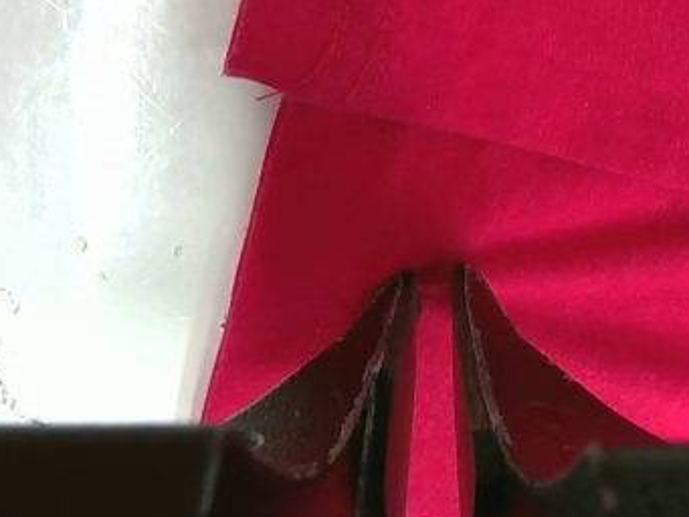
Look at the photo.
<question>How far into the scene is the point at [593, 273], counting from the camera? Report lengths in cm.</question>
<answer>15.7 cm</answer>
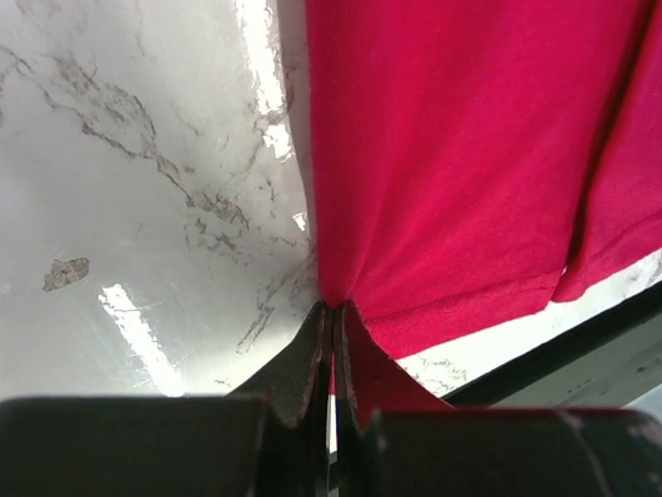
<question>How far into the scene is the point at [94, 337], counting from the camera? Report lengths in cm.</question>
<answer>12.0 cm</answer>
